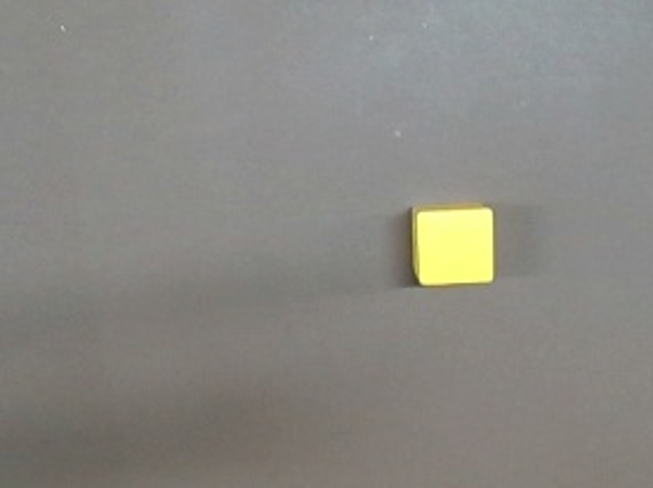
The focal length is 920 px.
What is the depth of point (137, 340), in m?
0.672
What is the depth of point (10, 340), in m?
0.674
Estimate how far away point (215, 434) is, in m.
0.682
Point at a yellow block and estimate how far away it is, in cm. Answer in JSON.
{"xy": [451, 236], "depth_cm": 60.9}
